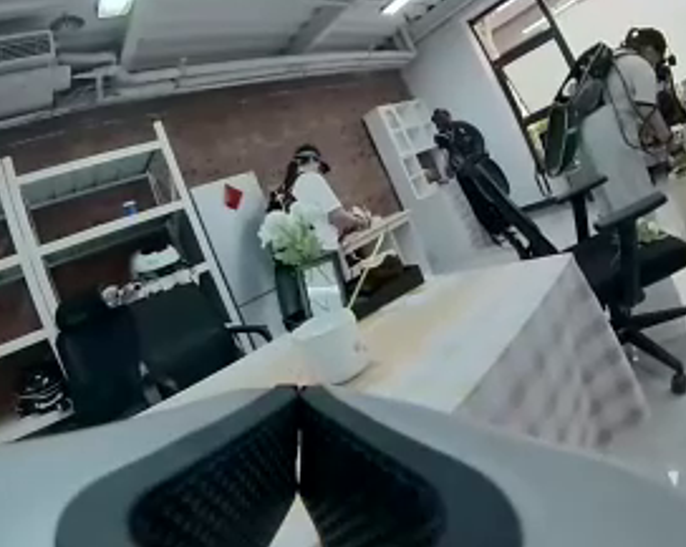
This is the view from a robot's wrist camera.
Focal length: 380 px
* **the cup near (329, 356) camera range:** 2 ft
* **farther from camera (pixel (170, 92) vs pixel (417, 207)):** Pixel (417, 207)
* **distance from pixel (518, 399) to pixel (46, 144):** 10 ft
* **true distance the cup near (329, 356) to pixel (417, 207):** 12 ft
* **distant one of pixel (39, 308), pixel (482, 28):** Pixel (482, 28)
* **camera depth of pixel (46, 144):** 7 ft
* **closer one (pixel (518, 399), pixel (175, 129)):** Pixel (518, 399)
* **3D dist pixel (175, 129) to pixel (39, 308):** 6 ft
